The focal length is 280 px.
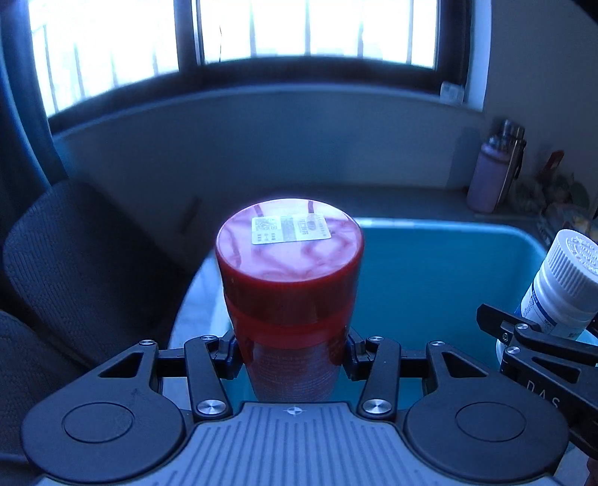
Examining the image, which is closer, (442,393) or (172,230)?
(442,393)

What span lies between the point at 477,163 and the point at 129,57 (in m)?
0.94

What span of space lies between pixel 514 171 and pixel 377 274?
0.60 m

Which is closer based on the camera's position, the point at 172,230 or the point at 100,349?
the point at 100,349

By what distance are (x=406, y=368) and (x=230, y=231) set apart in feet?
0.26

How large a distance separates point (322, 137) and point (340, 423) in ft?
1.99

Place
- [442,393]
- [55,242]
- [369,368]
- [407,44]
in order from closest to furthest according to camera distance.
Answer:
[442,393] < [369,368] < [55,242] < [407,44]

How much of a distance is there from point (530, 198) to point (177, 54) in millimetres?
1003

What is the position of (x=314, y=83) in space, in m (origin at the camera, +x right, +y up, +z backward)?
(0.051, 0.411, -0.571)

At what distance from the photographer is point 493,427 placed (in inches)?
1.70

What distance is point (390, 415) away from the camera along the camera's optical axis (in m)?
0.06

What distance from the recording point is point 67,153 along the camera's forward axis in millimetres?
549

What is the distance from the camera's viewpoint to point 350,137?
57.6cm

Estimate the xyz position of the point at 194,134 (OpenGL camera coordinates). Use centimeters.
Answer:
(-22.3, 27.8, -56.5)

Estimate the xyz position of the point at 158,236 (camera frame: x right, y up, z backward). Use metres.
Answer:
(-0.390, 0.060, -0.746)

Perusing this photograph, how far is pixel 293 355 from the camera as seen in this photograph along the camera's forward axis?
9.0 centimetres

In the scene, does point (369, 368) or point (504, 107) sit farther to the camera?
point (504, 107)

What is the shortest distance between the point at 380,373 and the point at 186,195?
2.253ft

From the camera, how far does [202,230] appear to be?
73.5cm

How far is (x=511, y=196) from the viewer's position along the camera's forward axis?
57.4 centimetres

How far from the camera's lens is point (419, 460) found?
41mm

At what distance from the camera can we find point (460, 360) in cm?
7.8

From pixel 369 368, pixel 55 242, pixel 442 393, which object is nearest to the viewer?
pixel 442 393
